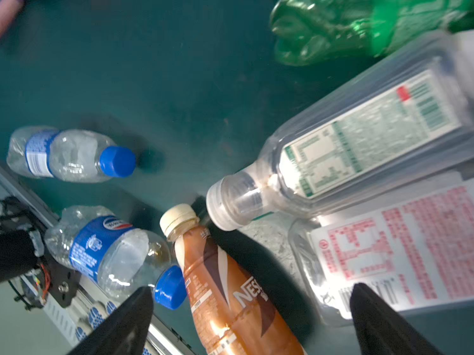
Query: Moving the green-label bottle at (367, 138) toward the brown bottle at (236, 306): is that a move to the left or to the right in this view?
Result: left
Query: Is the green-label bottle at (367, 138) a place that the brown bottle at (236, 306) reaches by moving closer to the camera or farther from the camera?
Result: closer
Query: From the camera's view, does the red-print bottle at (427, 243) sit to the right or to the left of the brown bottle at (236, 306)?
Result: right
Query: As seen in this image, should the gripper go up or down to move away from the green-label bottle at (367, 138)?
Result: down
